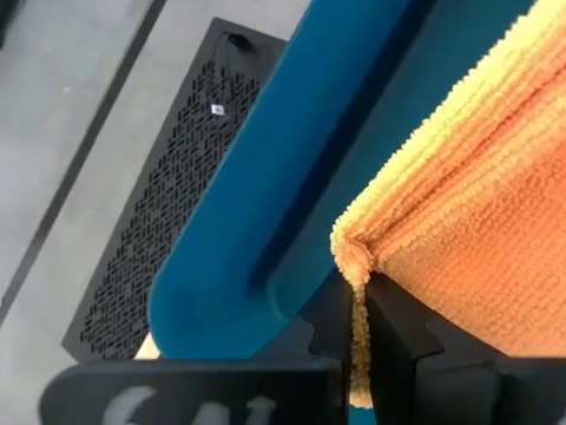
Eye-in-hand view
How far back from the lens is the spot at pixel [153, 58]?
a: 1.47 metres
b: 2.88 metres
a
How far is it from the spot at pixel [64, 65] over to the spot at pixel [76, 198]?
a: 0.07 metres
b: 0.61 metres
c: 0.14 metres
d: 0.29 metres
b
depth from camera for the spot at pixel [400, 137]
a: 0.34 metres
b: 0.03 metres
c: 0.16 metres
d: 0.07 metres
c
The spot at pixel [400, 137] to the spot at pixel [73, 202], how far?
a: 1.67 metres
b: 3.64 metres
a
